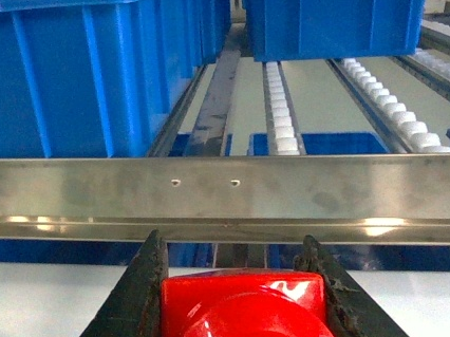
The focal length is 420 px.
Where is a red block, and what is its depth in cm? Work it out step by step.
Pixel: (245, 332)
Edge pixels: (162, 332), (330, 332)
Apparent size = 330 - 162 = 168 px
Real size ≈ 2.9 cm
Distance = focal length × real size / apparent size = 420 × 2.9 / 168 = 7.2 cm
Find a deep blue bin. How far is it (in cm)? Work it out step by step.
Pixel: (356, 10)
Edge pixels: (247, 15), (422, 6)
Apparent size = √((422 - 247)² + (15 - 6)²) = 175 px
Real size ≈ 31.8 cm
Distance = focal length × real size / apparent size = 420 × 31.8 / 175 = 76.3 cm
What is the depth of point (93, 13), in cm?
35.7
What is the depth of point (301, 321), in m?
0.068
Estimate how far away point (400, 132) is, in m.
0.506
